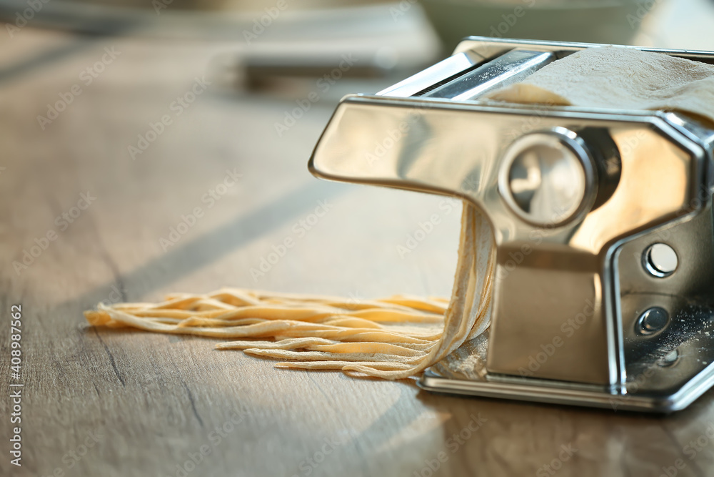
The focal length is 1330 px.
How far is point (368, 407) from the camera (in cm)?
56.1
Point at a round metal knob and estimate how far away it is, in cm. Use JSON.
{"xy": [547, 177], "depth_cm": 51.3}
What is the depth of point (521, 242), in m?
0.537
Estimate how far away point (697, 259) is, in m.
0.614
